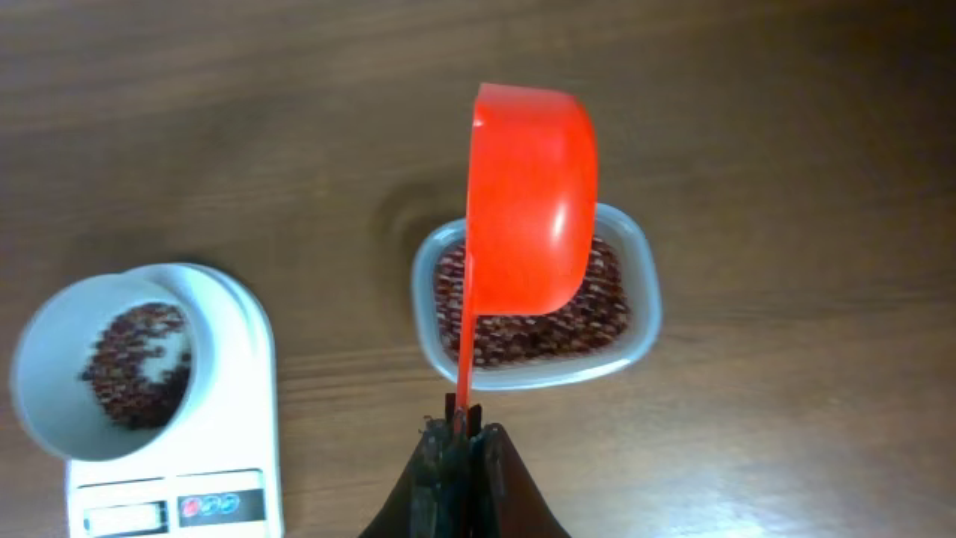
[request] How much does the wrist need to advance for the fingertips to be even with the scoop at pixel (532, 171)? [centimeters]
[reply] 2.4 cm
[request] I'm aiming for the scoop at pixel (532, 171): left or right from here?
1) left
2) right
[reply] 2) right
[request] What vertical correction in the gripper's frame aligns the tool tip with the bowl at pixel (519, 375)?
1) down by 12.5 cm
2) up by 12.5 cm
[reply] 1) down by 12.5 cm
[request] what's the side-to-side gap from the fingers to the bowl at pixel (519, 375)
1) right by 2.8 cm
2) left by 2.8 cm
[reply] 1) right by 2.8 cm
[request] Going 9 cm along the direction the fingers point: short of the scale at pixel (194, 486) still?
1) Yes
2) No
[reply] 1) Yes
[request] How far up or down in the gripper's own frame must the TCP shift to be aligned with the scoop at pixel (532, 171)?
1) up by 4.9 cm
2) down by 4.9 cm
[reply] 1) up by 4.9 cm
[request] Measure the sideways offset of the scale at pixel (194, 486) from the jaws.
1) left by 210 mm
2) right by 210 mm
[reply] 1) left by 210 mm
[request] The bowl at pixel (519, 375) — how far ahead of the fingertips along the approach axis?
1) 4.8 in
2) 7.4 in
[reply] 2) 7.4 in
